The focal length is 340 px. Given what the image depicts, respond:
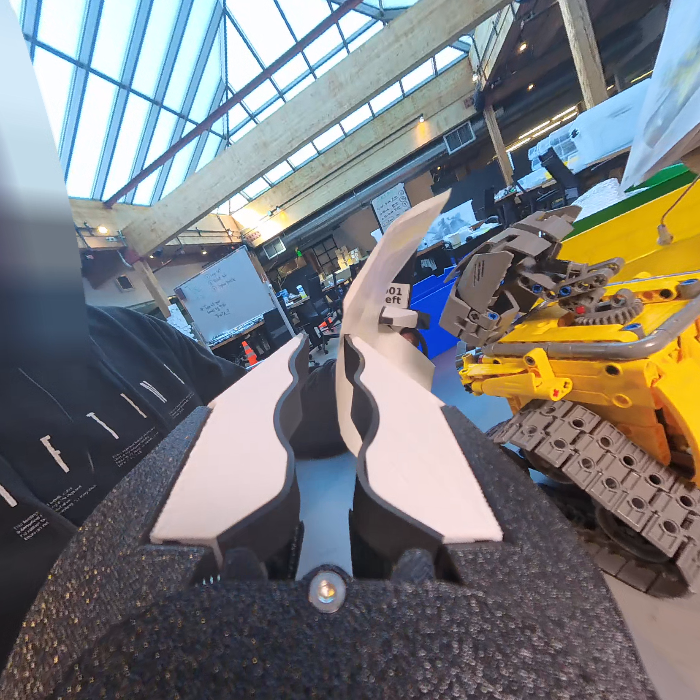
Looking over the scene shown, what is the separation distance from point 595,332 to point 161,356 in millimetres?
439

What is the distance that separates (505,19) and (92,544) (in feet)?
23.182

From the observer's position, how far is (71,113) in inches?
177.77

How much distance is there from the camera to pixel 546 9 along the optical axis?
5.032 metres

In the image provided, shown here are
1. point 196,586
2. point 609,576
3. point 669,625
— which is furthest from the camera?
point 609,576

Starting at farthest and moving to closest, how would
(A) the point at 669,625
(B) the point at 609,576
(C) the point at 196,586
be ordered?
(B) the point at 609,576 → (A) the point at 669,625 → (C) the point at 196,586

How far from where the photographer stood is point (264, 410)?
0.091 meters

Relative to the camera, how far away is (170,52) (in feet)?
16.489

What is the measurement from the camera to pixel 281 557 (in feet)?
0.858

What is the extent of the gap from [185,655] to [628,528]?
20.6cm

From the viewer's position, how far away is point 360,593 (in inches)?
1.93

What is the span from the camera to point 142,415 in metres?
0.332

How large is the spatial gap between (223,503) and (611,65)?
776.3 cm

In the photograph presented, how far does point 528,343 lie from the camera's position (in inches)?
7.75

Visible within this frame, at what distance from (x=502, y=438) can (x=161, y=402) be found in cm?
35.2

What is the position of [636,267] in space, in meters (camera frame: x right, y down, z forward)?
(0.226, -0.063, 0.289)

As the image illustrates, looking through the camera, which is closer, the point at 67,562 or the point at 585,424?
the point at 67,562

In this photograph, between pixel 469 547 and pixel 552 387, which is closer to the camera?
pixel 469 547

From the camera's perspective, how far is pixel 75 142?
15.763 feet

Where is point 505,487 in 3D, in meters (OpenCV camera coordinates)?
(0.033, 0.030, 0.072)

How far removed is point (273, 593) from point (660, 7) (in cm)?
799.8

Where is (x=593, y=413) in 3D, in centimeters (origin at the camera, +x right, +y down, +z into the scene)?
(12.2, 3.4, 17.6)
